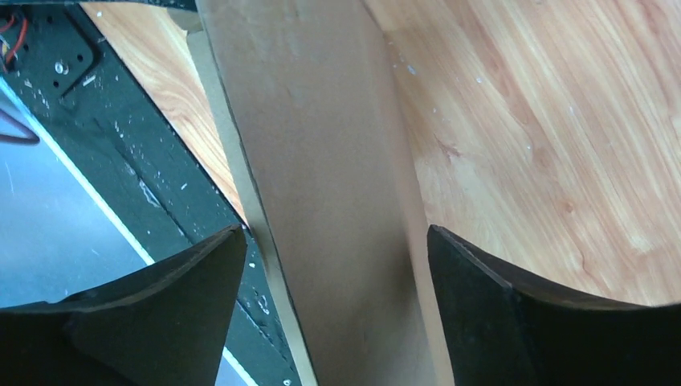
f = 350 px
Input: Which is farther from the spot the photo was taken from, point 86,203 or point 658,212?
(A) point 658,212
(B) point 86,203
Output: (B)
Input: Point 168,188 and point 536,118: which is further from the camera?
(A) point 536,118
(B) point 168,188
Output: (B)
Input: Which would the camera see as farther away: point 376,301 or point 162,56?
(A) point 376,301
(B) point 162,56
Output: (B)
